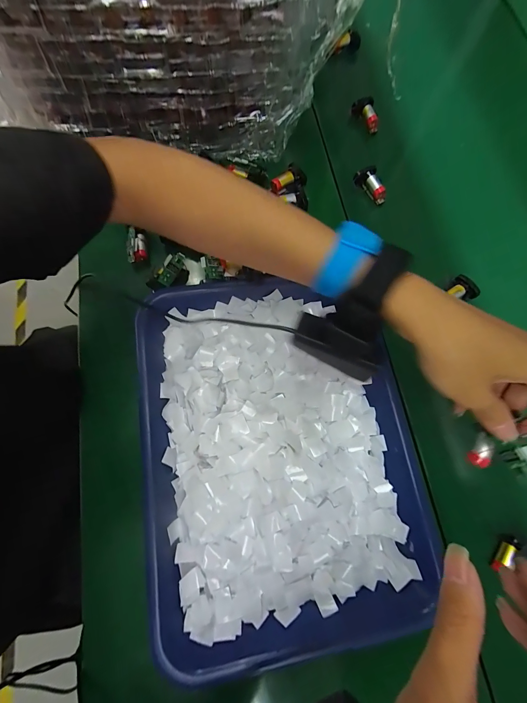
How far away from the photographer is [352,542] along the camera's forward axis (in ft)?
0.91

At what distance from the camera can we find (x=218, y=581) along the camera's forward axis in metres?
0.26

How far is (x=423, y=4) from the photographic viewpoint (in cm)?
55.1

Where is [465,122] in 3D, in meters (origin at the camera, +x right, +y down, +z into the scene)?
(0.507, -0.574, 0.747)

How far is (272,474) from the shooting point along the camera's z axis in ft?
0.91

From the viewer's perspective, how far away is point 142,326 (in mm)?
302

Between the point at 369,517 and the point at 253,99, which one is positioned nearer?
the point at 369,517

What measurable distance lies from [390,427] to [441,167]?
888mm

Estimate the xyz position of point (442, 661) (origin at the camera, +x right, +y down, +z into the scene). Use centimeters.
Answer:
(8.2, 14.1, 13.5)

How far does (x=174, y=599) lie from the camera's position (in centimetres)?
24.5

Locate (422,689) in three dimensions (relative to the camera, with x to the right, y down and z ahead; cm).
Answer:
(7.1, 15.1, 13.3)

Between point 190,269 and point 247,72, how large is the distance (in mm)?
208

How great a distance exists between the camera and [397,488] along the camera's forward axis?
0.29 meters

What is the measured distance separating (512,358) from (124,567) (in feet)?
1.26

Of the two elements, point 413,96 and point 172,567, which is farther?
point 413,96

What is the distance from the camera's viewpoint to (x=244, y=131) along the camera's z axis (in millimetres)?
378

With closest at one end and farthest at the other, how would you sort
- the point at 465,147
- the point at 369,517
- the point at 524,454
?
the point at 524,454 → the point at 369,517 → the point at 465,147

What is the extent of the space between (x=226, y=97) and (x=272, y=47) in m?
0.07

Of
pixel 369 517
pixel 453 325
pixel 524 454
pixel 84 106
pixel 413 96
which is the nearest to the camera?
pixel 453 325

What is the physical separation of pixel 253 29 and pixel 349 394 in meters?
0.35

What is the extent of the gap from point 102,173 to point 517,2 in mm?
866

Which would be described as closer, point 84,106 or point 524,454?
point 524,454

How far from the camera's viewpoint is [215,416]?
295 millimetres
